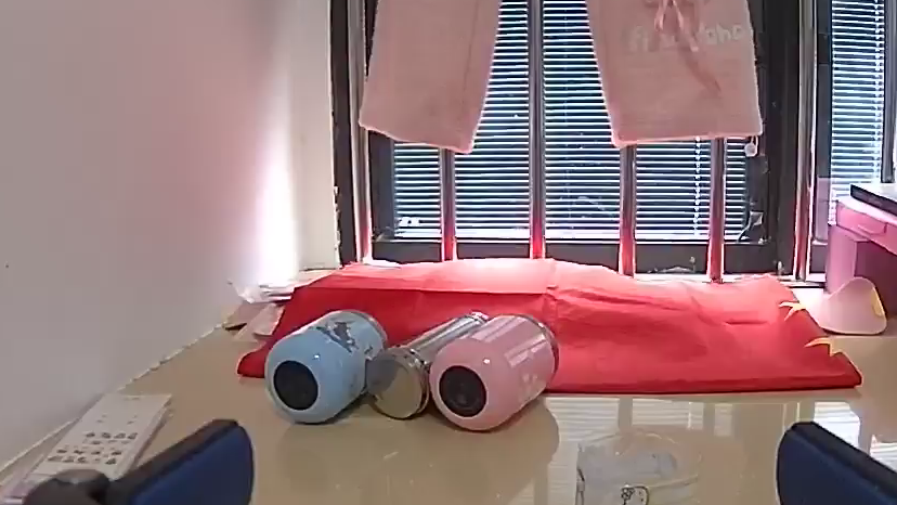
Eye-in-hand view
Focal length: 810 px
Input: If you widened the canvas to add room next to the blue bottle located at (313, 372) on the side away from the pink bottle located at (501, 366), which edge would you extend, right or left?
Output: left
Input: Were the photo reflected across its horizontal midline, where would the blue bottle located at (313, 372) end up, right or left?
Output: left
